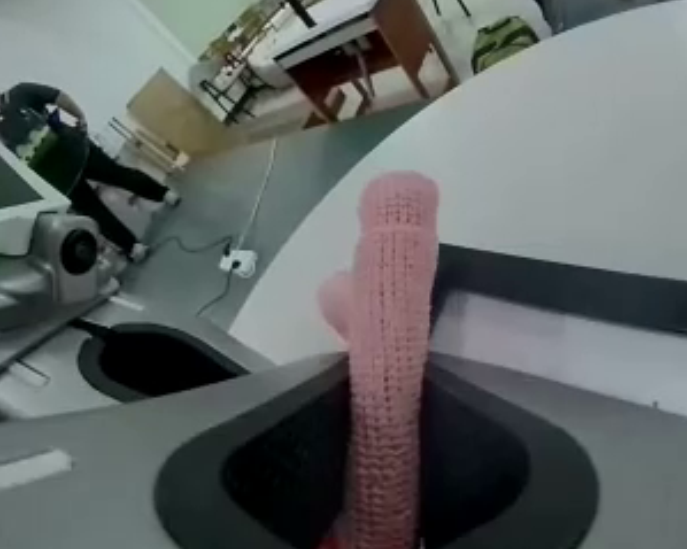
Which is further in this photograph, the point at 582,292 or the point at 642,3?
the point at 642,3

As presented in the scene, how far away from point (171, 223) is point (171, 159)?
43.43 inches

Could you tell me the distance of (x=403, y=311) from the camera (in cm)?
9.3

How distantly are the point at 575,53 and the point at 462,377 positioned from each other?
0.603 ft

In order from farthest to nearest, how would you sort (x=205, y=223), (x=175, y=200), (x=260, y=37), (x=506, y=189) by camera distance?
(x=260, y=37)
(x=175, y=200)
(x=205, y=223)
(x=506, y=189)

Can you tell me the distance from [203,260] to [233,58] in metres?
2.729

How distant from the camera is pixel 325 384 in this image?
0.090 metres

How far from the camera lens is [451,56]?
6.051ft

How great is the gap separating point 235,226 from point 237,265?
286mm

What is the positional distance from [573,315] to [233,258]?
5.467ft

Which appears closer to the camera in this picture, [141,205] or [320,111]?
[320,111]

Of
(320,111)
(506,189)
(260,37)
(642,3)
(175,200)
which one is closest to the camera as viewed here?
(506,189)

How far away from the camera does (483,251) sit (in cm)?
12.0

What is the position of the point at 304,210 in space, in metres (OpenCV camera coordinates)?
(-0.172, -0.272, 1.484)

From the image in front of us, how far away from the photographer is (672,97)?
3.89 inches

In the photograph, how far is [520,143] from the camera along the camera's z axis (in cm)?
14.5

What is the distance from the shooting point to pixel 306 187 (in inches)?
60.83

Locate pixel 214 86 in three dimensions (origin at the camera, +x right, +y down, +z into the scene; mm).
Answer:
(-1395, -1876, 3153)

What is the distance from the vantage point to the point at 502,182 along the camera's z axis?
14.5cm

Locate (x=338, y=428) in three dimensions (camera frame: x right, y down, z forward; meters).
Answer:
(-0.002, 0.042, 0.095)

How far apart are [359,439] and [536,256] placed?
0.296 feet

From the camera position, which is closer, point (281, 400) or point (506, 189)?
point (281, 400)

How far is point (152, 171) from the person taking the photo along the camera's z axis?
2973 millimetres
